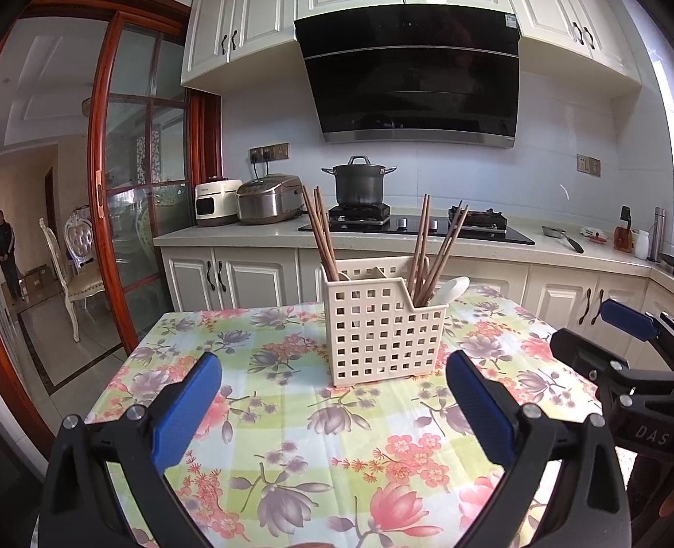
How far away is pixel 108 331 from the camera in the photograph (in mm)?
1779

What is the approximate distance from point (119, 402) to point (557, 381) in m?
0.638

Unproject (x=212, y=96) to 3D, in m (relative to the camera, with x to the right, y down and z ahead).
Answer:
(-0.787, -1.136, 1.348)

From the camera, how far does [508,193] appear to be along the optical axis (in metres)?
1.101

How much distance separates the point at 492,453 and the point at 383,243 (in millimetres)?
733

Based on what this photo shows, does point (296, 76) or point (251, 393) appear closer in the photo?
point (251, 393)

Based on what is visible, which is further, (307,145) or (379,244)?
(307,145)

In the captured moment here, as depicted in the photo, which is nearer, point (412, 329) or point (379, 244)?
point (412, 329)

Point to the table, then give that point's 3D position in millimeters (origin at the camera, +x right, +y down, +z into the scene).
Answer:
(290, 429), at (-51, 173, 266)

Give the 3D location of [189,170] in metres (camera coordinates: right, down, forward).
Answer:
(-0.899, -0.641, 1.419)

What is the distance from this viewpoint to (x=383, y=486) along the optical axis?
19.4 centimetres

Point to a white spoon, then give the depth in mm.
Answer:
[454,287], 314 mm

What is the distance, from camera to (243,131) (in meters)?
1.421

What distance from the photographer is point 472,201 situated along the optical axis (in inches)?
46.32

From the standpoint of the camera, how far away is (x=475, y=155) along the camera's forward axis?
1097 mm

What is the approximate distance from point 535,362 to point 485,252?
0.417 m

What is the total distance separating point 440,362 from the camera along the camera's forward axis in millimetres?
372

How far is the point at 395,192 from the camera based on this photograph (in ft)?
4.214

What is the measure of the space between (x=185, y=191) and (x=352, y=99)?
112.2 centimetres
